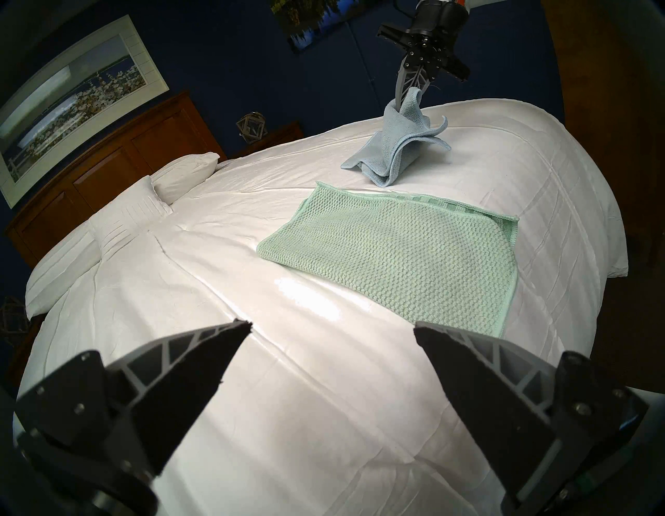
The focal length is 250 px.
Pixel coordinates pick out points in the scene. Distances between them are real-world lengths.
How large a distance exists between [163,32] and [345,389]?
2499mm

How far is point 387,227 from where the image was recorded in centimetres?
26.2

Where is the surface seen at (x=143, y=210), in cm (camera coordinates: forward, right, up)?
(100.0, -80.8, 19.9)

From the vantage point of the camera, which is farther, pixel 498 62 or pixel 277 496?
pixel 498 62

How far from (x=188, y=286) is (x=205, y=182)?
0.978 m

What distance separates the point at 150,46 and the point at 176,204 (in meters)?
1.472

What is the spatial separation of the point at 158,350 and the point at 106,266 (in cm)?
102.4

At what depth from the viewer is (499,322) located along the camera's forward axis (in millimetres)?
178

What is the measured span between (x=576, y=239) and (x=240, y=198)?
64.8 centimetres

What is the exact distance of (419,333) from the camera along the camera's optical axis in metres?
0.106

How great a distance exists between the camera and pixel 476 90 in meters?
1.042

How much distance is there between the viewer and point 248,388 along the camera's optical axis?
0.606ft

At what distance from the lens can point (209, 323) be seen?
0.259 m

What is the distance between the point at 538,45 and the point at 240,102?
196.9cm

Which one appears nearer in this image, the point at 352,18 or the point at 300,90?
the point at 352,18

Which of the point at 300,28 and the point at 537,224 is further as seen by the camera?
the point at 300,28

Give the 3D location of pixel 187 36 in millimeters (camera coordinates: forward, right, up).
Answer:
(1536, -1078, 1657)

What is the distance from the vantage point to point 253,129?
192.8 cm

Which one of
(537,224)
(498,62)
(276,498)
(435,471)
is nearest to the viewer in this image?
(276,498)

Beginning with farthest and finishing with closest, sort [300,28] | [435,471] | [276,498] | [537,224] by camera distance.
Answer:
[300,28]
[537,224]
[435,471]
[276,498]

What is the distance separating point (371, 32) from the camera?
44.77 inches

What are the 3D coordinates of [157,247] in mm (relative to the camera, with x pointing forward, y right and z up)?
(596, -434, 23)

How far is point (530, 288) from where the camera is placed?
0.236 m
